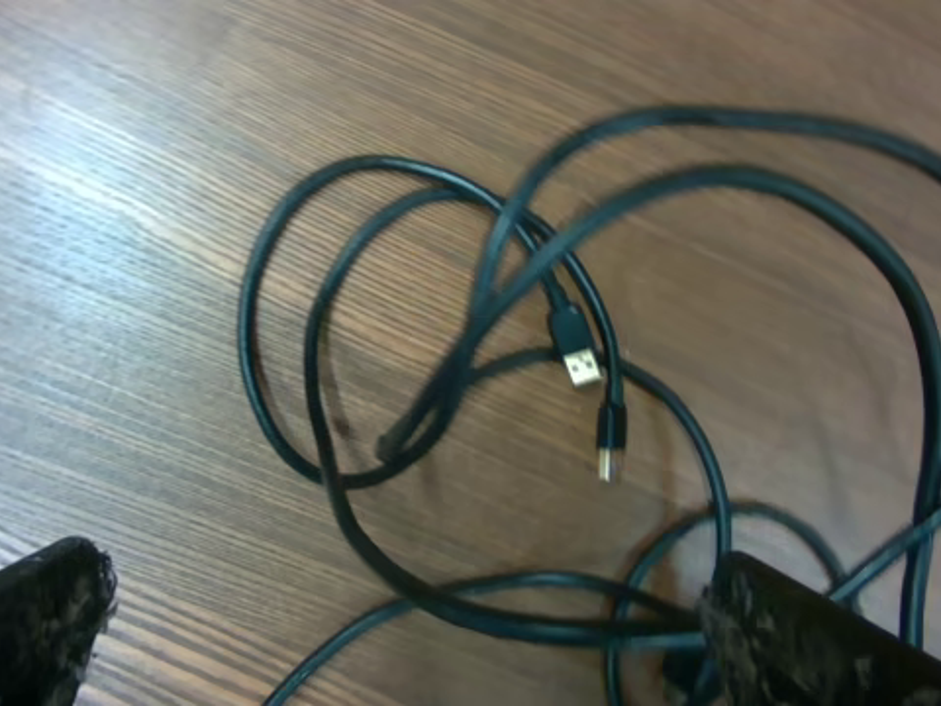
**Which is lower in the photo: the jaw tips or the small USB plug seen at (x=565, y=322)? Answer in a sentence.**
In the photo, the jaw tips appear lower than the small USB plug seen at (x=565, y=322).

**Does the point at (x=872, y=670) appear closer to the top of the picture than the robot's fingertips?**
No.

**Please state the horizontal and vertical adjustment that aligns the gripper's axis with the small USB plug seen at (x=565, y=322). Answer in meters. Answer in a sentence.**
The in-plane displacement from the gripper axis to the small USB plug seen at (x=565, y=322) amounts to 0.063 m to the right and 0.030 m down.

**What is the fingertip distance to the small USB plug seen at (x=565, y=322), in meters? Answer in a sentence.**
The separation between the fingertips and the small USB plug seen at (x=565, y=322) measures 0.182 m.

